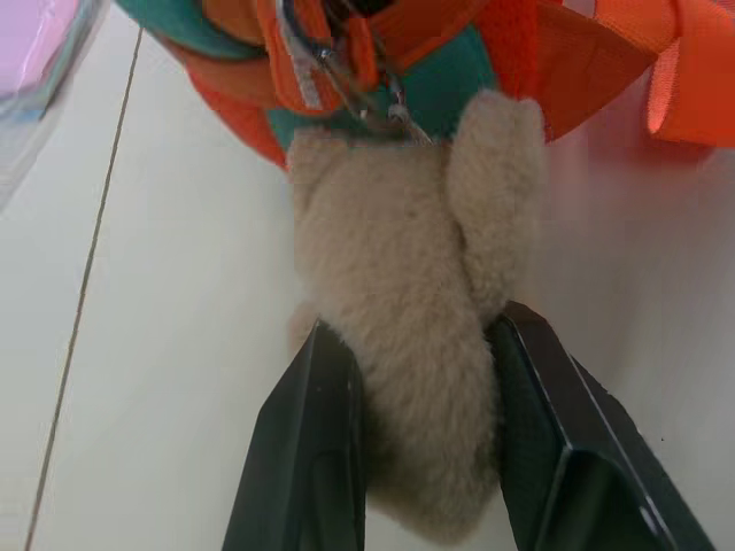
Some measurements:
### The beige plush toy @ [402, 299] or the spot at pixel [113, 219]: which one is farther away from the camera?
the spot at pixel [113, 219]

### farther from camera: the spot at pixel [56, 29] than the spot at pixel [473, 304]?
yes

